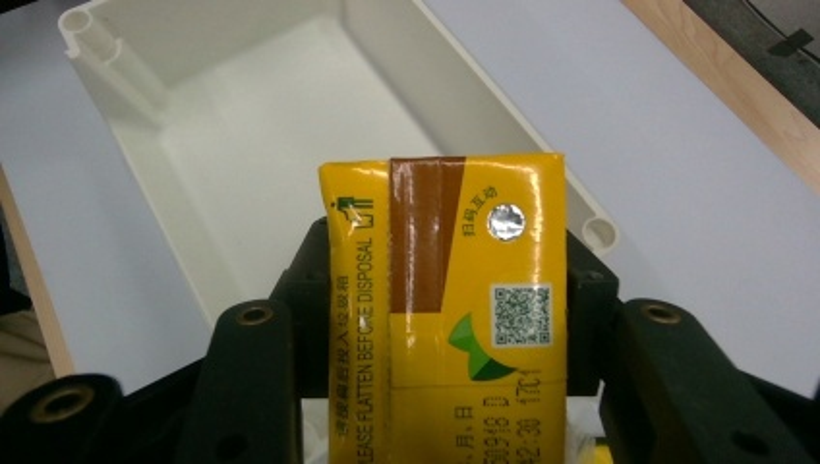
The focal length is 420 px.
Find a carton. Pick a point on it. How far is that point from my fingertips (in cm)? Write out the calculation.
Where the fingertips would meet: pixel (442, 256), depth ≈ 11.2 cm
Carton: pixel (445, 290), depth ≈ 7.4 cm
Forward = object depth − fingertip depth = 7.4 − 11.2 = -3.8 cm
Right of the fingertips ≈ -0.2 cm
Down from the fingertips ≈ 0.4 cm
Straight-line distance = √(forward² + right² + down²) = √((-3.8)² + (-0.2)² + 0.4²) = 3.8 cm
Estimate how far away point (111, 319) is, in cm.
27.1
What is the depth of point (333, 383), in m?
0.08
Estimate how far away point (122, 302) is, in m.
0.28
